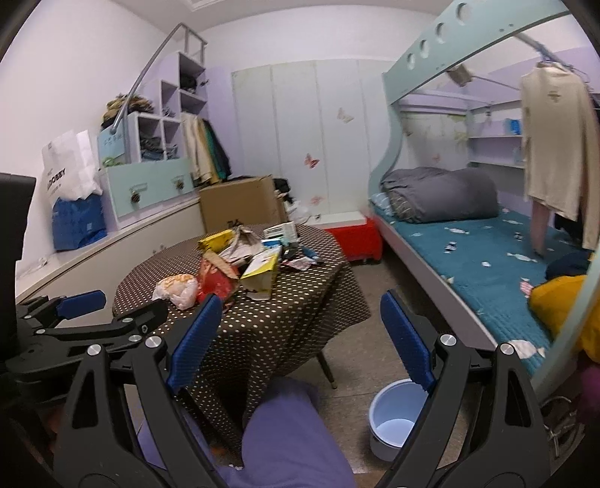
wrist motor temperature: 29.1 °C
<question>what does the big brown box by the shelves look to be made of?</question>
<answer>It looks like cardboard.</answer>
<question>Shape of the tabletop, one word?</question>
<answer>Round</answer>
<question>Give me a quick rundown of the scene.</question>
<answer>It's a small, cluttered bedroom with a bed on the right and shelves of folded and hanging clothes on the left. A table in the middle is piled with assorted packages, and black gripper arms with blue pads are in the foreground.</answer>
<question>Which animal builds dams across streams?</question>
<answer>The beaver</answer>
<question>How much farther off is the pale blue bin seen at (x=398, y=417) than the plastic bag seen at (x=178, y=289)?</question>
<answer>That's about 0.8 feet.</answer>
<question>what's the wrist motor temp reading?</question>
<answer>The wrist motor is at 29.1 °C.</answer>
